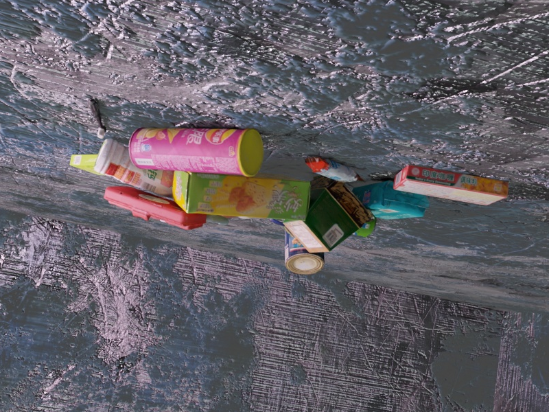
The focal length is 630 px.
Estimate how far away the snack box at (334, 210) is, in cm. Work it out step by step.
Edge pixels: (315, 177), (363, 227)
Actual size across the line of sight ≈ 12.4 cm
Apparent size = √((363 − 315)² + (227 − 177)²) = 69 px
Depth = focal length × actual size / apparent size = 630 × 12.4 / 69 = 113.2 cm
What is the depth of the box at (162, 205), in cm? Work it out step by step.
Edge pixels: (104, 192), (203, 225)
Actual size across the line of sight ≈ 19.6 cm
Apparent size = √((203 − 104)² + (225 − 192)²) = 104 px
Depth = focal length × actual size / apparent size = 630 × 19.6 / 104 = 118.7 cm
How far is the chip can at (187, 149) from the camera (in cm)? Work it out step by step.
Edge pixels: (129, 151), (263, 152)
Actual size across the line of sight ≈ 20.9 cm
Apparent size = √((263 − 129)² + (152 − 151)²) = 134 px
Depth = focal length × actual size / apparent size = 630 × 20.9 / 134 = 98.3 cm
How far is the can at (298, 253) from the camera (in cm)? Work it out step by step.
Edge pixels: (284, 241), (323, 266)
Actual size across the line of sight ≈ 9.0 cm
Apparent size = √((323 − 284)² + (266 − 241)²) = 46 px
Depth = focal length × actual size / apparent size = 630 × 9.0 / 46 = 123.3 cm
